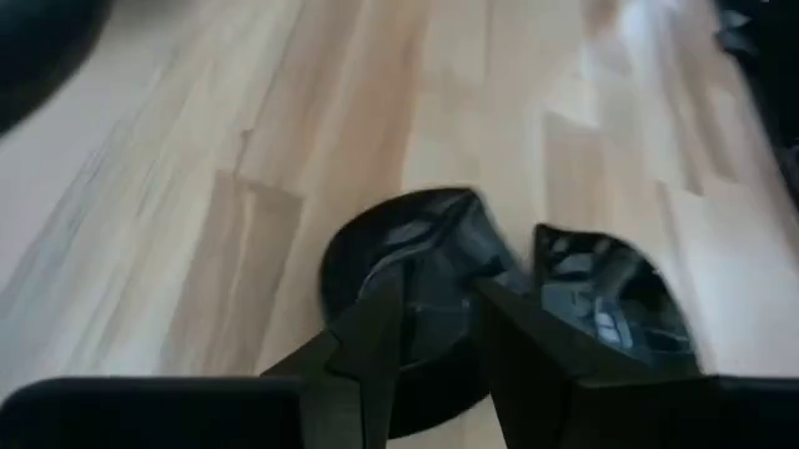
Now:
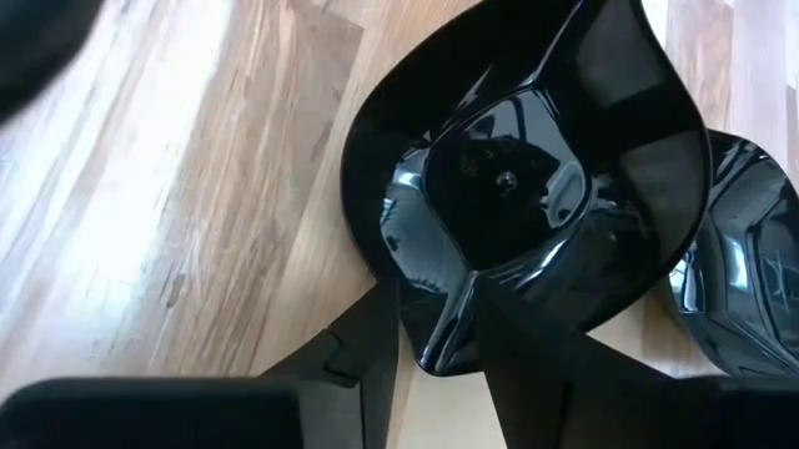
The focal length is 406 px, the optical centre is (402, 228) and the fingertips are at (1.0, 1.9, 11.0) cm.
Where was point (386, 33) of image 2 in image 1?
[320, 198]
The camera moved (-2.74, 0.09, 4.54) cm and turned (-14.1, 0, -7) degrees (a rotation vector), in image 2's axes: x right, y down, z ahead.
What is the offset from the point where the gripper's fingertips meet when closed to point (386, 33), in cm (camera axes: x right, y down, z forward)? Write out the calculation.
Same point in image 1: (320, 198)
Lens distortion: small
Corrected for the turn = (320, 198) rotated by (14.1, 0, 7) degrees = (326, 83)
Disparity in x = 326 - 386 = -60 px
Pixels from centre = 326 - 402 = -76 px
Depth = (focal length * move right - pixels from centre * move ahead) / disparity = (406 * (-2.74) - (-76) * 4.54) / (-60) = (-1112.44 - (-345.04)) / (-60) = -767.4 / (-60) = 12.8 cm
Right of the camera = (x - centre x) * depth / focal length = (386 - 402) * 12.8 / 406 = -0.5 cm
Down from the camera = (y - centre y) * depth / focal length = (33 - 228) * 12.8 / 406 = -6.1 cm
Offset = (right, down, depth) - fingertips = (-0.5, -6.1, 12.8) - (1.0, 1.9, 11.0) = (-1.5, -8.0, 1.8) cm
Would the fingertips close on that exact spot? no
